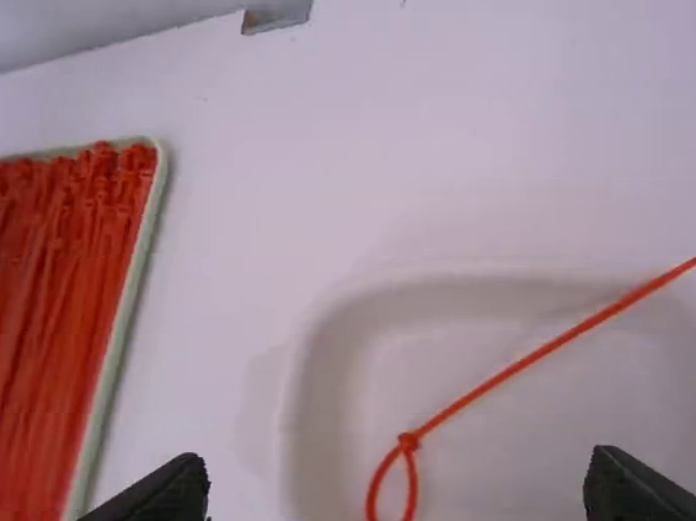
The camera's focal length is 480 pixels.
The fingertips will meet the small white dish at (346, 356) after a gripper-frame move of 1.1 in left, 2.6 in down and 5.8 in forward.
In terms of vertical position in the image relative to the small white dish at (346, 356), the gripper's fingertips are further down.
